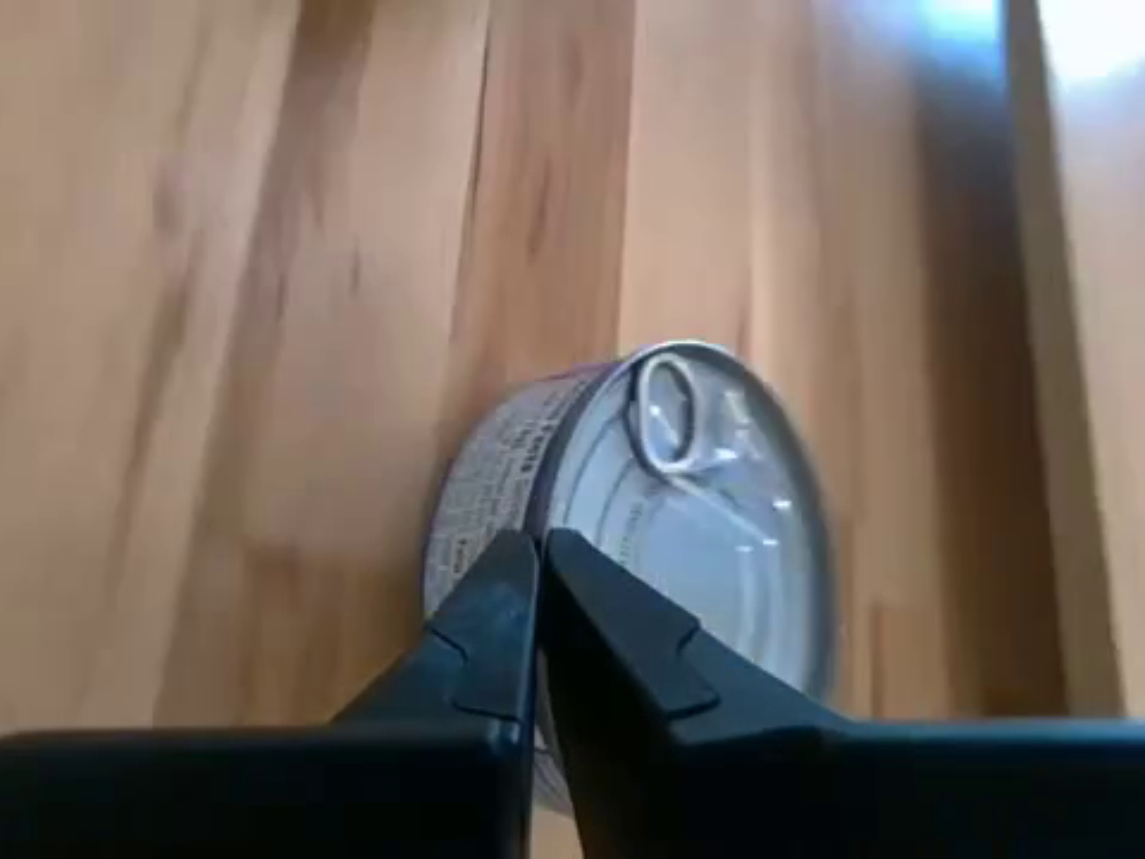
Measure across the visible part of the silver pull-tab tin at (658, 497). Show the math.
Real size ≈ 7.7 cm
Edges: (458, 454), (827, 534)
Apparent size = sqrt((827 - 458)^2 + (534 - 454)^2) = 378 px
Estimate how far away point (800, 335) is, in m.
0.217
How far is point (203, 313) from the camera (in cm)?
14.4
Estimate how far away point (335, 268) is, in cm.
15.7
